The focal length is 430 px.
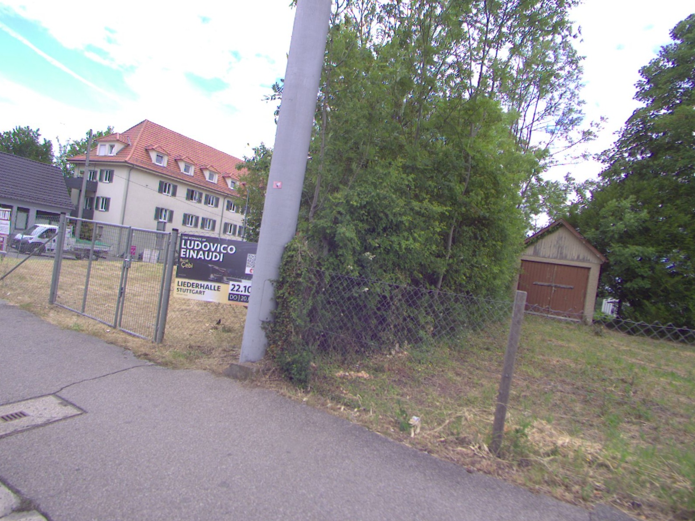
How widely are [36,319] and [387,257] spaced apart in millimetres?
5386

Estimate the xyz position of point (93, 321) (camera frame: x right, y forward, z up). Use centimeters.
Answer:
(-415, 681, -95)

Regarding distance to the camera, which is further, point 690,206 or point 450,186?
point 690,206

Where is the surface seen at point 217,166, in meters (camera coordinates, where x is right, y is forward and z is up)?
(-17.37, 56.83, 12.04)

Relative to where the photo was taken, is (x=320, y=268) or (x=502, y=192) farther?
(x=502, y=192)

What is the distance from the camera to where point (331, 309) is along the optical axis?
5195 millimetres

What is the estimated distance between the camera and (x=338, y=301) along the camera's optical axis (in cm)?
508

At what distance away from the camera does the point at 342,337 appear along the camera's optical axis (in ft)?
18.5

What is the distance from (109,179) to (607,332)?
45413 millimetres

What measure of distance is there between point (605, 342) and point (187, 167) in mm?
48228

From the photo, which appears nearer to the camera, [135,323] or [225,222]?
[135,323]

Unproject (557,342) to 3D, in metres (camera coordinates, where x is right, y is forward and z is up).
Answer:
(4.92, 10.25, -1.87)

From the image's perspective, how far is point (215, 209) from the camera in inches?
2117

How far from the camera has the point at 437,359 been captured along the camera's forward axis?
6.57 m

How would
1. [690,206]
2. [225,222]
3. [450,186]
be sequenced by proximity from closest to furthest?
[450,186] → [690,206] → [225,222]

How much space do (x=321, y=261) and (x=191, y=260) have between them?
190cm

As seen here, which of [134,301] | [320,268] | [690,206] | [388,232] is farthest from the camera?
[690,206]

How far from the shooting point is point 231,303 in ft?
18.5

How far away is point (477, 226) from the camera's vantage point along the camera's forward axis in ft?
28.2

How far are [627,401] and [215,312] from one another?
7159 mm

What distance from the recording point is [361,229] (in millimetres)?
5671

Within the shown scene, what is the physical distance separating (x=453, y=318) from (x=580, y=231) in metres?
12.1

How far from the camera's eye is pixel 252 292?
563 centimetres
